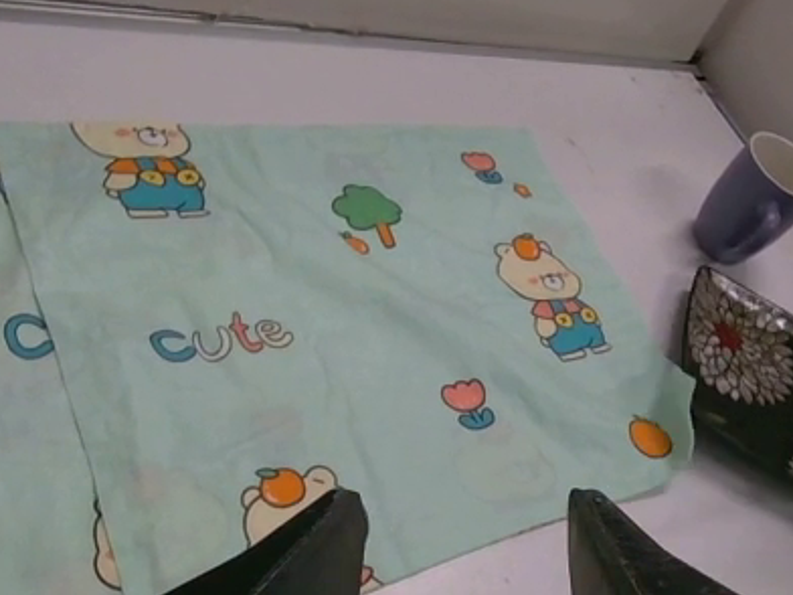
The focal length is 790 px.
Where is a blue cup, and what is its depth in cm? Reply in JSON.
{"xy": [771, 183], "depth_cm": 66.0}
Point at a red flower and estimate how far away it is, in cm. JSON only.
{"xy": [466, 395], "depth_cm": 53.6}
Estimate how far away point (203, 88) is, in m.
0.584
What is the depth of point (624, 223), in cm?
71.7
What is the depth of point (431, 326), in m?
0.553
